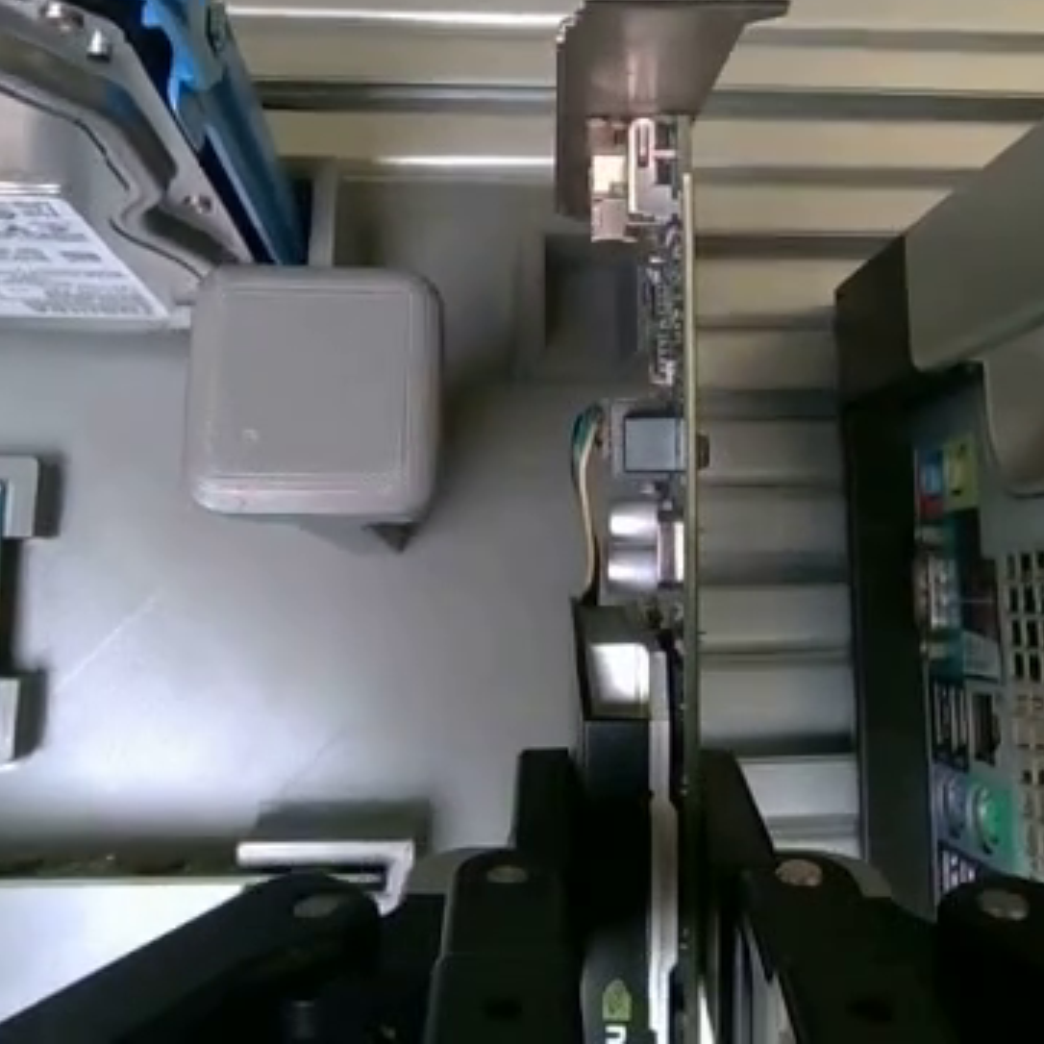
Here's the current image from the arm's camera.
If the thin long memory stick @ <27, 860> and the rounded grey block @ <307, 399> swapped places, which one would move rightward in the picture, the rounded grey block @ <307, 399> or the thin long memory stick @ <27, 860>?
A: the thin long memory stick
B: the rounded grey block
A

If the rounded grey block @ <307, 399> and the thin long memory stick @ <27, 860> were swept leftward together in the camera's view, which of the rounded grey block @ <307, 399> or the thin long memory stick @ <27, 860> would be at the back, liable to be bumped from behind?
A: the rounded grey block
B: the thin long memory stick
A

If the picture were flipped upside down, would the thin long memory stick @ <27, 860> be above the rounded grey block @ <307, 399>?
A: no
B: yes
B

If this image were a map with north pointing up, which of the rounded grey block @ <307, 399> or the thin long memory stick @ <27, 860> would lie further north?
A: the rounded grey block
B: the thin long memory stick
A

